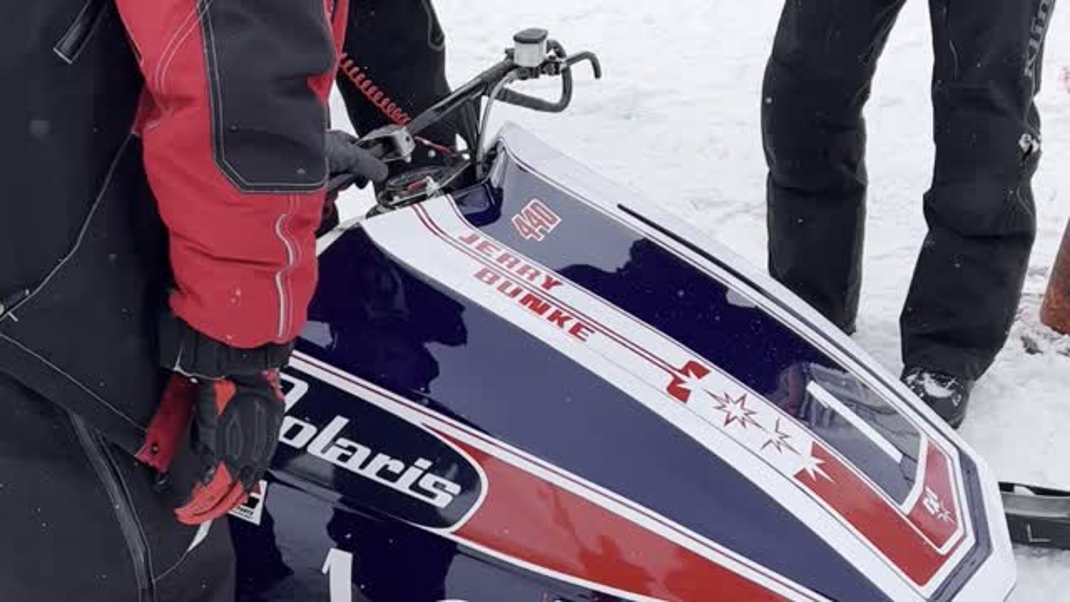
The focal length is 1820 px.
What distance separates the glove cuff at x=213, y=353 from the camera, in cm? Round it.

Around 176 centimeters

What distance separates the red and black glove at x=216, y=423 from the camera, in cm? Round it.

Around 178 centimeters

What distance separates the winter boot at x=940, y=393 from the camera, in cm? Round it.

Around 283 centimeters

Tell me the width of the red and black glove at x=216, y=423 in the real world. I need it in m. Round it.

Around 0.12 meters

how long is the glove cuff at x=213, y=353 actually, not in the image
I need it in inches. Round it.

Around 5 inches

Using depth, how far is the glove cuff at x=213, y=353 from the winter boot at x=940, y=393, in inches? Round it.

Around 56 inches

